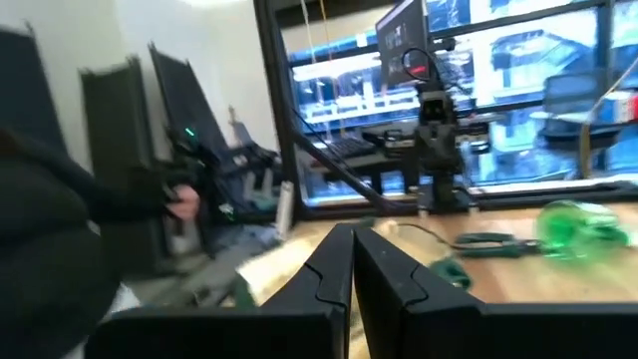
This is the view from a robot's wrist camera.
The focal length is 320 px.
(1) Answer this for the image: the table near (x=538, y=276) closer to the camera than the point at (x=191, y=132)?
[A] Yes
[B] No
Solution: A
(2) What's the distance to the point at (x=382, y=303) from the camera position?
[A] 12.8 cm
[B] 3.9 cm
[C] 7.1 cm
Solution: C
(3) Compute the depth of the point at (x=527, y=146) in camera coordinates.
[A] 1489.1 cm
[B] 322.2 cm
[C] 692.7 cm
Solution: B
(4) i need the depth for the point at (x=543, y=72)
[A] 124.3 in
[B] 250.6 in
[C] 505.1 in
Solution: A
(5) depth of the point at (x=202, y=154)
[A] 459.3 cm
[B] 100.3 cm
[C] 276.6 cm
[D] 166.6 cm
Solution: B
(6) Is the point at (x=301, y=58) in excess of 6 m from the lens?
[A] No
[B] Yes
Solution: A
